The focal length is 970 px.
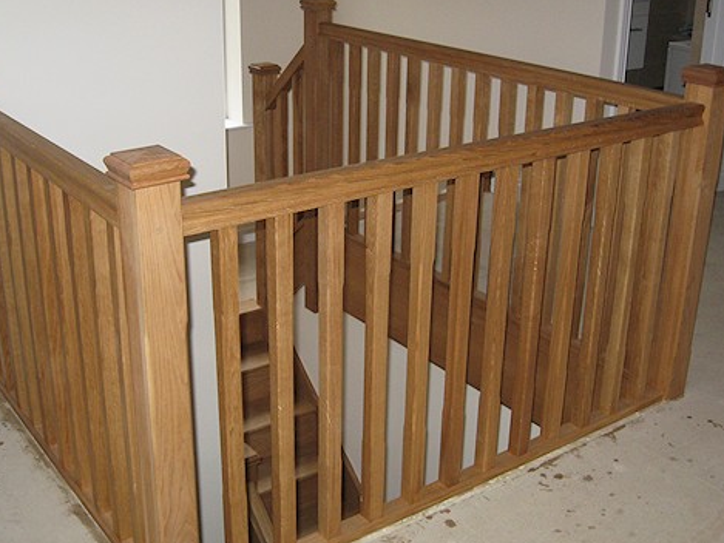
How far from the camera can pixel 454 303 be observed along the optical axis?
7.54 feet

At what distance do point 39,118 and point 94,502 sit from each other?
121 centimetres

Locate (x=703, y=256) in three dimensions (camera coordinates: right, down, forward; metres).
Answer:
(0.98, -0.04, 2.84)

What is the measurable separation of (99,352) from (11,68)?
119cm

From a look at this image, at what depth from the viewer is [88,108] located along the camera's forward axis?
2.97m

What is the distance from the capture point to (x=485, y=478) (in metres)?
2.51

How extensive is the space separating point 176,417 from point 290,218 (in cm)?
45

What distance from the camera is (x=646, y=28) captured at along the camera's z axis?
714cm

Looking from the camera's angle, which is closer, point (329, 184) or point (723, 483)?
point (329, 184)

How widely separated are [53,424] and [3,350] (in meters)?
0.40

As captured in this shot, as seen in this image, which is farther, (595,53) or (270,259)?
(595,53)

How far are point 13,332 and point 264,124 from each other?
1912mm

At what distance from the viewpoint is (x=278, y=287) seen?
1.91m

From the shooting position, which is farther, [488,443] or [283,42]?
[283,42]

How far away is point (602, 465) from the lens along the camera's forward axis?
2626 millimetres

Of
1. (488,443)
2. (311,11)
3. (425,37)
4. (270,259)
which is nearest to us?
(270,259)

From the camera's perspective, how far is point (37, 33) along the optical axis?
282cm

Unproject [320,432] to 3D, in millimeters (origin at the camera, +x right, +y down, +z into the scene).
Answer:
(-94, 361, 2181)

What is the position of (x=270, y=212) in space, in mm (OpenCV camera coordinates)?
(-174, -113, 1846)

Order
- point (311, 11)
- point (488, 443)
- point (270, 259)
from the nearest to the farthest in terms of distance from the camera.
point (270, 259) → point (488, 443) → point (311, 11)

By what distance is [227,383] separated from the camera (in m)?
1.96

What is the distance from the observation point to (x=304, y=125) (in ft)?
13.7

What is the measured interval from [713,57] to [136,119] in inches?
123
